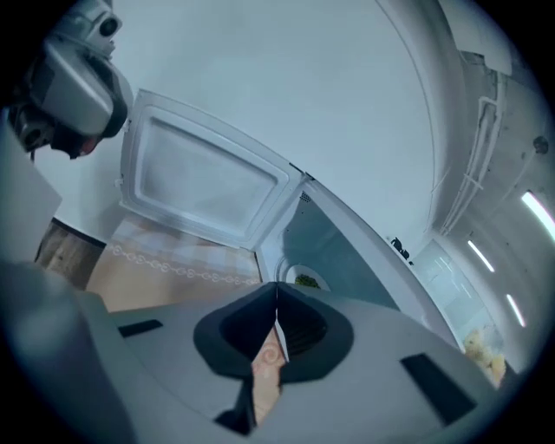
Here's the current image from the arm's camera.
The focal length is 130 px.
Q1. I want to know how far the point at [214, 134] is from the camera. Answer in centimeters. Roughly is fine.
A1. The depth is 18 cm.

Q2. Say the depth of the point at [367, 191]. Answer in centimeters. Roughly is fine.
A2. About 84 cm.

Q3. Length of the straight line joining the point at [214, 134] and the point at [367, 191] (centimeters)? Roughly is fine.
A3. Around 101 cm, point to point.

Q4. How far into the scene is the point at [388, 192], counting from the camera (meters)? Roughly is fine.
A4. The camera is 0.92 m from the point at [388, 192].

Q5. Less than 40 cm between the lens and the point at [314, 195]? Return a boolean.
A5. true

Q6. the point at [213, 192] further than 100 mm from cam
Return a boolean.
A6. true

